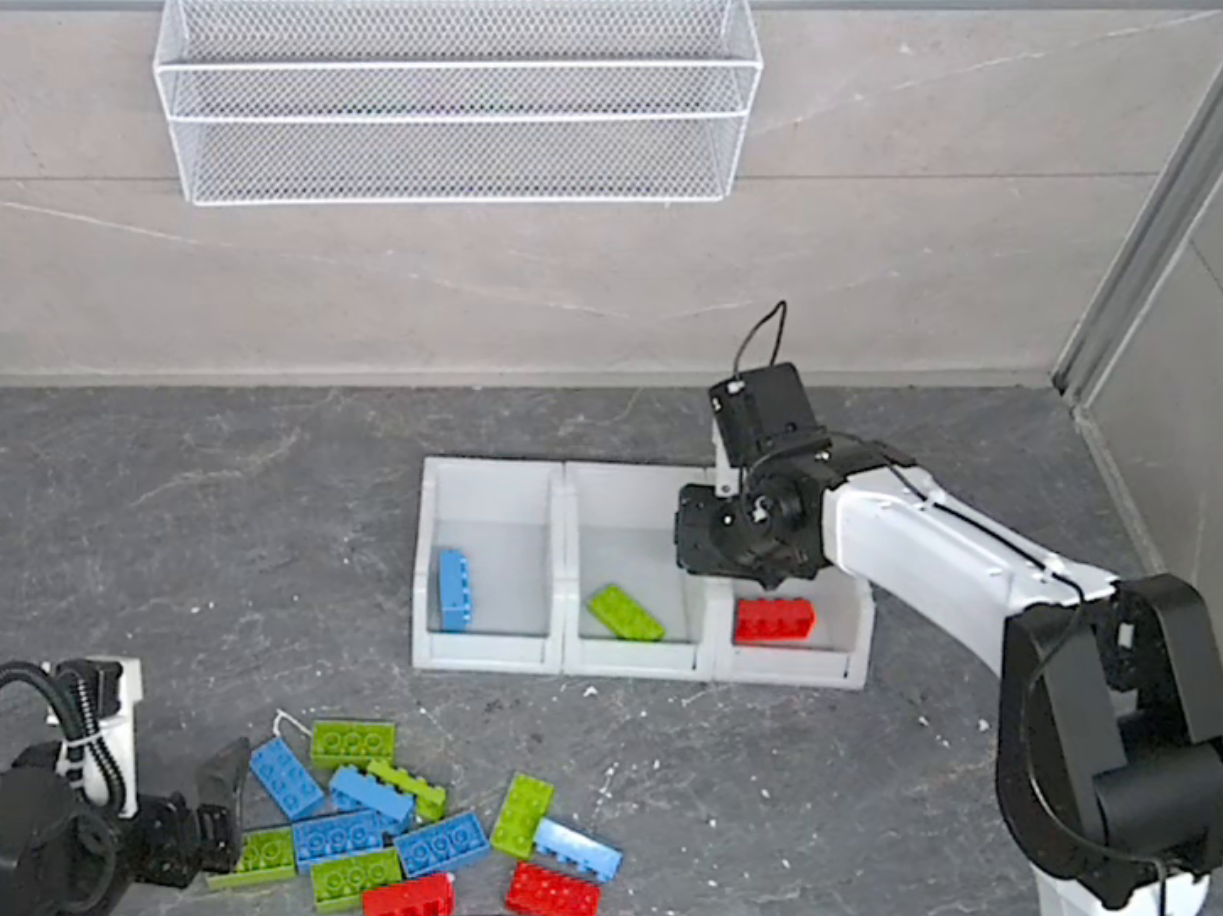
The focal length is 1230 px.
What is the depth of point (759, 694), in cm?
100.5
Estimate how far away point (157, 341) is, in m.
1.239
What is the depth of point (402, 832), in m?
0.916
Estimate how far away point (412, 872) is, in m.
0.891
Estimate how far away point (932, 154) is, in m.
1.070
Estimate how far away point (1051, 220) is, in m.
1.122
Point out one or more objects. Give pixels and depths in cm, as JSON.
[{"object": "red lego brick", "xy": [569, 901], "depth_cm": 87.8}, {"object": "red lego brick on arch", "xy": [425, 898], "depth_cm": 87.7}, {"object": "blue lego brick right low", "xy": [601, 861], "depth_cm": 88.7}, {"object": "blue lego brick", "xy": [363, 790], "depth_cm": 92.1}, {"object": "blue lego brick", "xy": [321, 837], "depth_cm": 90.7}, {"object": "white wire mesh basket", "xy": [488, 105], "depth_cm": 95.8}]
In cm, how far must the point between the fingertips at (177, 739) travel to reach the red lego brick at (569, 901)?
30.1
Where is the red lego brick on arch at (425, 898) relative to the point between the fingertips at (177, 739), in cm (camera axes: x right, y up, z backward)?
16.6, -12.4, -5.1
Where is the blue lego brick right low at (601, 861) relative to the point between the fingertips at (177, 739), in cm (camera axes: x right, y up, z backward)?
29.3, -10.0, -6.1
